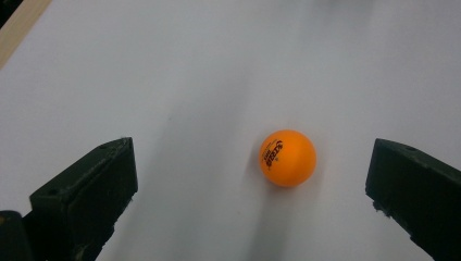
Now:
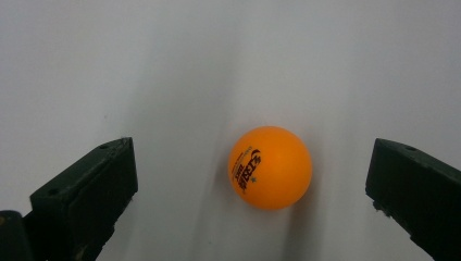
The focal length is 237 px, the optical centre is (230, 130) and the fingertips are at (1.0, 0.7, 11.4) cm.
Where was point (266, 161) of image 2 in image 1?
[286, 148]
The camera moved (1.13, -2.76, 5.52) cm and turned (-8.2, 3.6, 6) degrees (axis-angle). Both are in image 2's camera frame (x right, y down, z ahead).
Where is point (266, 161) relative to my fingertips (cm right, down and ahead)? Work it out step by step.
Match in image 1: (286, 148)
Lens distortion: small
With the camera's turn undone = (286, 148) rotated by (8.2, -3.6, -6) degrees = (270, 109)
Shift in y = 109 - 161 = -52 px
Pixels from centre = 109 - 130 = -21 px
Depth = (focal length * move down - pixels from centre * move ahead) / shift = (237 * (-2.76) - (-21) * 5.52) / (-52) = (-654.12 - (-115.92)) / (-52) = -538.2 / (-52) = 10.4 cm
Right of the camera = (x - centre x) * depth / focal length = (266 - 230) * 10.4 / 237 = 1.6 cm
Down from the camera = (y - centre y) * depth / focal length = (161 - 130) * 10.4 / 237 = 1.4 cm
From the fingertips = (right, down, depth) - fingertips = (1.6, 1.4, 10.4) - (1.0, 0.7, 11.4) = (0.6, 0.7, -1.0) cm
Would closing now pinch that exact spot? yes
